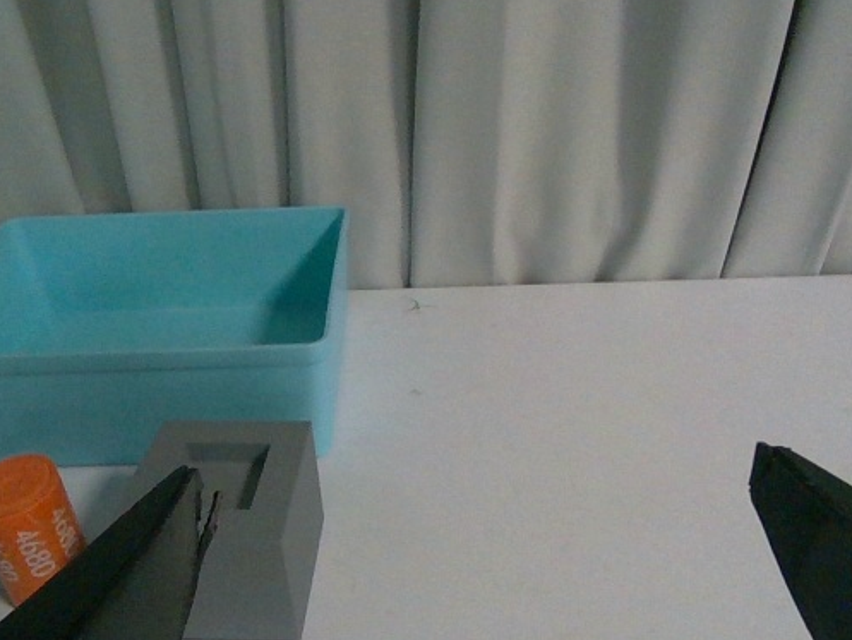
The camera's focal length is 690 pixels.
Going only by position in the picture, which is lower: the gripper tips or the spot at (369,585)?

The spot at (369,585).

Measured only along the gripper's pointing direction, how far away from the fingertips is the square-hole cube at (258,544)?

15.1cm.

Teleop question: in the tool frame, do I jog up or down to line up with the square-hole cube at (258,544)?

Down.

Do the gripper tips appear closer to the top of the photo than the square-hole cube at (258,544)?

Yes.

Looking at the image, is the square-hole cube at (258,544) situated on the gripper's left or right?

Left.

